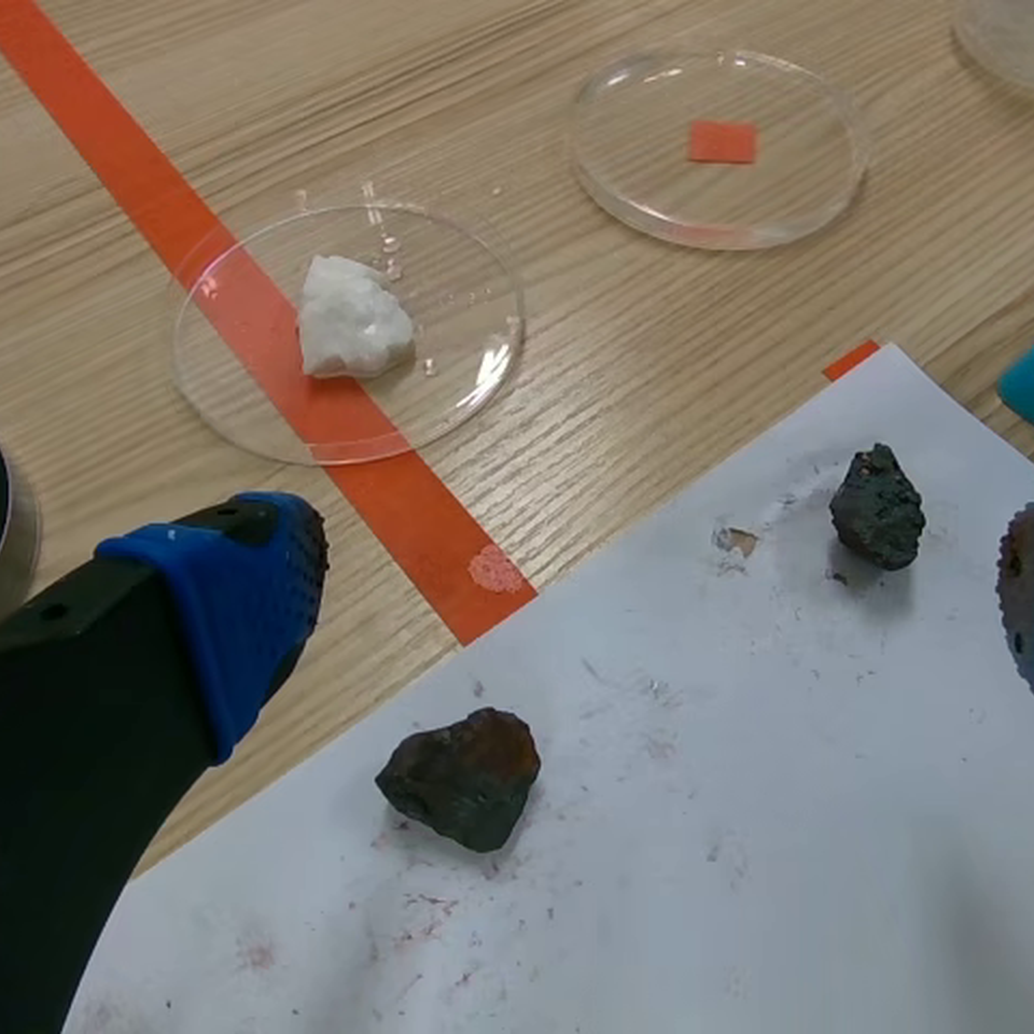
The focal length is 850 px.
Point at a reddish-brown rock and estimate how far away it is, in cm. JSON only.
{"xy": [462, 778], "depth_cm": 14.9}
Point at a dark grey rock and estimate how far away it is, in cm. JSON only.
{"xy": [879, 507], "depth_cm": 17.9}
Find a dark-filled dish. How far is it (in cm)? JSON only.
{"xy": [26, 520], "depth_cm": 18.9}
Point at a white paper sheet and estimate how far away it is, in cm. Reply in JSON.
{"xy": [795, 864], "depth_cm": 15.8}
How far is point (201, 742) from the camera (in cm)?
9.1
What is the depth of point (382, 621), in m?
0.181
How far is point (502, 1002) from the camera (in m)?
0.146
